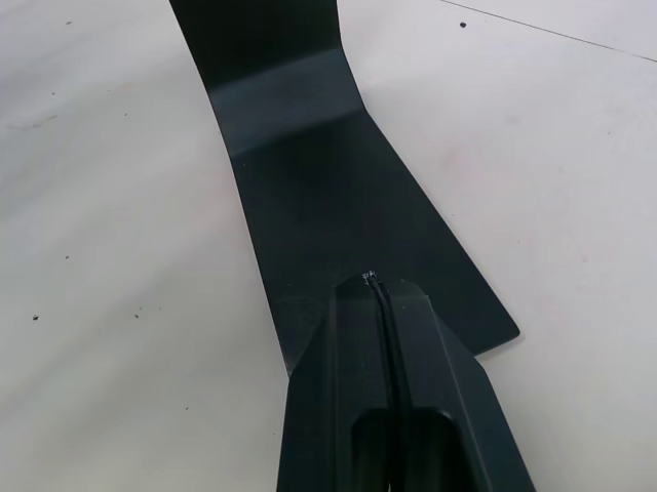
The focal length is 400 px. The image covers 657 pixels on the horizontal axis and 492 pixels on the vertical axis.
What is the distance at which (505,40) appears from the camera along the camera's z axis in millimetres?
180

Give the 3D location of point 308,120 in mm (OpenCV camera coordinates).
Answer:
(-8, -48, 157)

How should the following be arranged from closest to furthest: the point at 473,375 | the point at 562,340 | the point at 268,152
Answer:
the point at 473,375 < the point at 562,340 < the point at 268,152

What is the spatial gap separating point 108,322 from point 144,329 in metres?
0.014

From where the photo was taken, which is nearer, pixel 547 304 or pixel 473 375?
pixel 473 375

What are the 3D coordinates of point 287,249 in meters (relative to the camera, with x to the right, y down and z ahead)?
(-0.012, 0.002, 0.121)

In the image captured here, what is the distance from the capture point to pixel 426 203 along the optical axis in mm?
130

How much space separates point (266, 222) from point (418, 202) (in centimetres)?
4.9

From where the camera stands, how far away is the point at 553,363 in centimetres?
10.3

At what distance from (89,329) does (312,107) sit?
111mm

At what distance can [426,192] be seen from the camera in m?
0.133

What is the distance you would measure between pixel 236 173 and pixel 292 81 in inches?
1.76

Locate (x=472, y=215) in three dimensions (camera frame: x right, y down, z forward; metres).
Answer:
(0.046, -0.009, 0.128)

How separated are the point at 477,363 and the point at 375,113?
0.115 m

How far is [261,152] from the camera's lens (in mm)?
151

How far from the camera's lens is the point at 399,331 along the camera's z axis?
0.067 metres

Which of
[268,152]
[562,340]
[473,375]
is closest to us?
[473,375]

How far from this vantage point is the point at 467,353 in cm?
6.9

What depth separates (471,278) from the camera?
0.378 feet

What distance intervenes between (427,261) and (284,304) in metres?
0.043

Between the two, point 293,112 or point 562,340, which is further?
point 293,112

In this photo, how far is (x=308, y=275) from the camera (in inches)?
4.49
